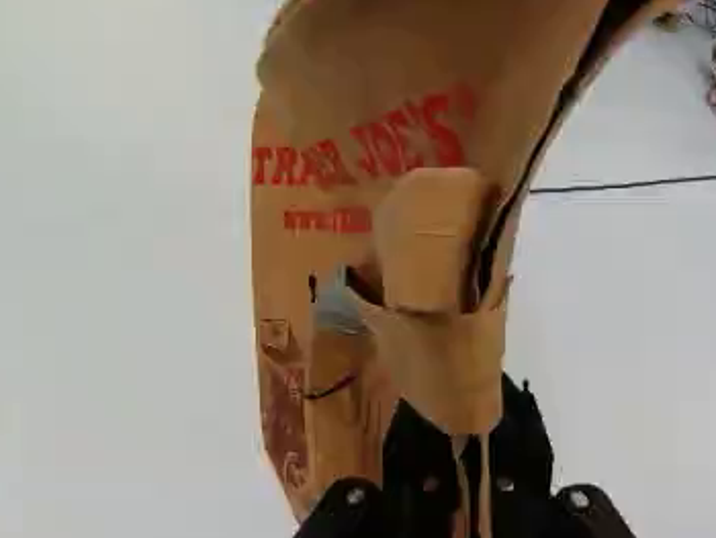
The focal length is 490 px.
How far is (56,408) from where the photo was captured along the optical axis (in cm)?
96.5

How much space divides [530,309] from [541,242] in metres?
0.220

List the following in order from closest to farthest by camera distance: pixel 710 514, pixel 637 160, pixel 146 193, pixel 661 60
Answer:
pixel 710 514, pixel 146 193, pixel 637 160, pixel 661 60

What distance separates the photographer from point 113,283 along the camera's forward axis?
1119mm

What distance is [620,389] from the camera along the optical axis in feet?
3.233

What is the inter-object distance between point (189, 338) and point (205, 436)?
206mm

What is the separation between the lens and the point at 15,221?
119.8 cm

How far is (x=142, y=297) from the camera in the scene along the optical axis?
110.1 cm

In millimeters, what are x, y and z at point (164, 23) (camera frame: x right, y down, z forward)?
(-562, -735, 1655)

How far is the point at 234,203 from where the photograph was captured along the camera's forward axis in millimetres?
1257

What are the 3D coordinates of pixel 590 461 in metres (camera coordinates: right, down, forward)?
(0.465, 0.393, 0.899)

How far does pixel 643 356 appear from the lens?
103.3 centimetres

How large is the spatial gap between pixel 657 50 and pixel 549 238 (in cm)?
130.7

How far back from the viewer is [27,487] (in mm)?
886

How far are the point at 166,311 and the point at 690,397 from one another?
115.2cm

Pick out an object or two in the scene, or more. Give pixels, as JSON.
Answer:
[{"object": "bag", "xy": [387, 25]}]

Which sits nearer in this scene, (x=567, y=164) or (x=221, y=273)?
(x=221, y=273)

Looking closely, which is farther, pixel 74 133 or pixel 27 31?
pixel 27 31
